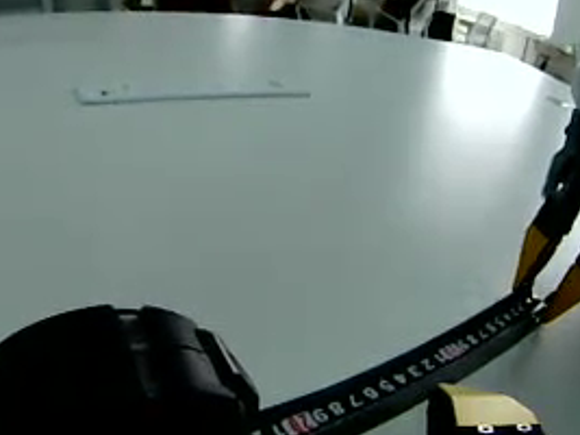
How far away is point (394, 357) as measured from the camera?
223mm

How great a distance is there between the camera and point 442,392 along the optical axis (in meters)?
0.11

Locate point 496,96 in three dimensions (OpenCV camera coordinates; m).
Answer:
(0.440, -0.232, 0.869)

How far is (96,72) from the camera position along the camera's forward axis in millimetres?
520

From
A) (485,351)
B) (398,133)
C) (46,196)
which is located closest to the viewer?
(485,351)

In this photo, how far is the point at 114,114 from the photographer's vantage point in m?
0.42

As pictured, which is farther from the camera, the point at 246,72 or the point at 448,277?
the point at 246,72

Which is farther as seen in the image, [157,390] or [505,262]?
[505,262]

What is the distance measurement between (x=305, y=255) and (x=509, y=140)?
474 mm

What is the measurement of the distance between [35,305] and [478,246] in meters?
0.31

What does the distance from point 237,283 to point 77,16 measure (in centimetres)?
82.3

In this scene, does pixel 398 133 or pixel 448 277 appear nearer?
pixel 448 277

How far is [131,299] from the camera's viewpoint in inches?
8.98

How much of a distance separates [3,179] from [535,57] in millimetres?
5459

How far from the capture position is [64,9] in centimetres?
90.8

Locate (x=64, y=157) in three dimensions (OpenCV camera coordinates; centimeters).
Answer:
(-17.8, -4.6, 33.2)

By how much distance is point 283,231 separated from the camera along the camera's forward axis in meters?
0.31

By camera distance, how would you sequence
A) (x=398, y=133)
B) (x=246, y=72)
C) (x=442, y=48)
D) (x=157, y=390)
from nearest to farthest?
(x=157, y=390) → (x=398, y=133) → (x=246, y=72) → (x=442, y=48)

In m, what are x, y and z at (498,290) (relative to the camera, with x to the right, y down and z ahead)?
(0.152, 0.053, 0.305)

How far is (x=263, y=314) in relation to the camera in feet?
0.80

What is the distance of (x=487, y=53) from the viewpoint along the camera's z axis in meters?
1.51

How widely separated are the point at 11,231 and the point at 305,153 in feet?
0.88

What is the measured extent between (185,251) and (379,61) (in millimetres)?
729
